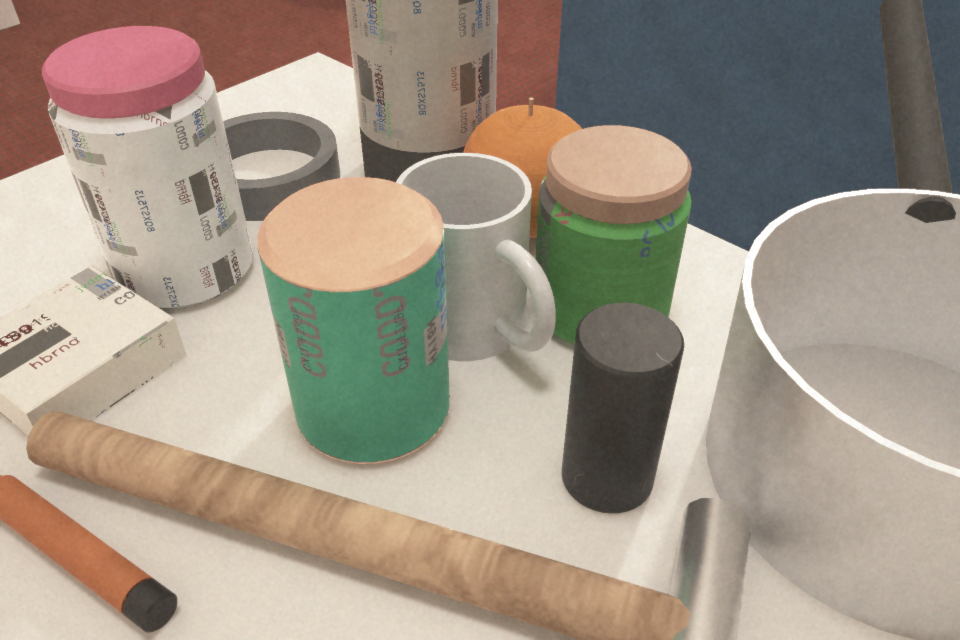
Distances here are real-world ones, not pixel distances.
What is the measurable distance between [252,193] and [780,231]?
308 mm

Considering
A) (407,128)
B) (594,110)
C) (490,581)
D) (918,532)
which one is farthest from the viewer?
(594,110)

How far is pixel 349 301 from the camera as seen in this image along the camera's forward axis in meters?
0.31

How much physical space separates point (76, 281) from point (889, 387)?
1.361ft

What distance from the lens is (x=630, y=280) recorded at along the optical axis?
15.69 inches

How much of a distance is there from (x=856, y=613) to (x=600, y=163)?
0.714 feet

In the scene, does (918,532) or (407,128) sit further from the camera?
(407,128)

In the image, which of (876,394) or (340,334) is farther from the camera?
(876,394)

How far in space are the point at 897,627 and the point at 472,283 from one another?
0.735 ft

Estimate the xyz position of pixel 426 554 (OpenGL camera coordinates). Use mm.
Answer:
(-20, -89, -319)

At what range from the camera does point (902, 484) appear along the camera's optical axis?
10.71 inches

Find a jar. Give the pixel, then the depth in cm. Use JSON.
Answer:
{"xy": [151, 161], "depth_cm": 39.6}

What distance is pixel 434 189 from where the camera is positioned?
430mm

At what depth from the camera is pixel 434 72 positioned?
1.553 feet

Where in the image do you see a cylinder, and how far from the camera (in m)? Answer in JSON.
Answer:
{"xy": [619, 404], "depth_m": 0.314}

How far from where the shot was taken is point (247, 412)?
1.328ft

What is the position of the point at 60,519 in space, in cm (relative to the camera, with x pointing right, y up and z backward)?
(-17.1, -8.1, -34.1)

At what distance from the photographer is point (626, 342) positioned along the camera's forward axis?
0.32 metres

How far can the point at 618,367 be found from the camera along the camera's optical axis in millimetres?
306
